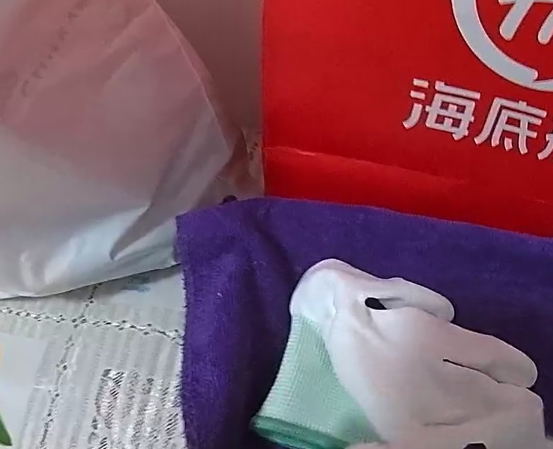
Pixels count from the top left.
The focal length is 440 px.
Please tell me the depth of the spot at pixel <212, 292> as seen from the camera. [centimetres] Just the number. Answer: 17.8
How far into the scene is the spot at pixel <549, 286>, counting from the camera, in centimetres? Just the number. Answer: 20.3
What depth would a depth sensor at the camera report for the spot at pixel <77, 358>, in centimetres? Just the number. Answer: 19.4
